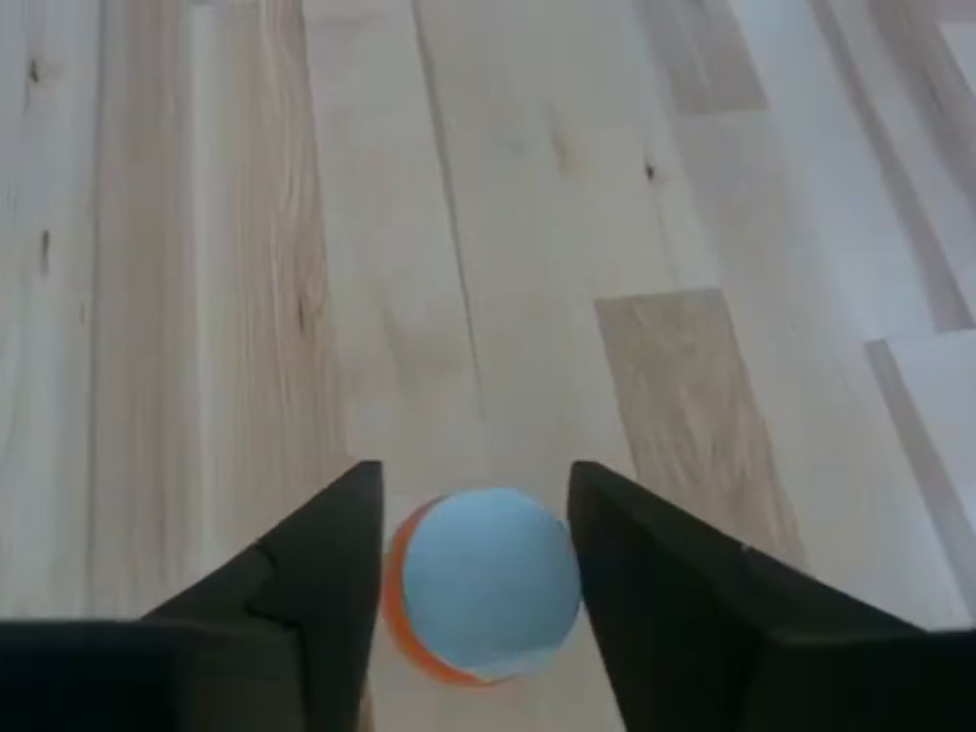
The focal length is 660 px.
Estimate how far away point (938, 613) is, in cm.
19.3
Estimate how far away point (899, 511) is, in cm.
20.3
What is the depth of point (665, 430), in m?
0.21
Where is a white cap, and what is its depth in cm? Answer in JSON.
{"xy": [484, 582], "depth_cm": 9.5}
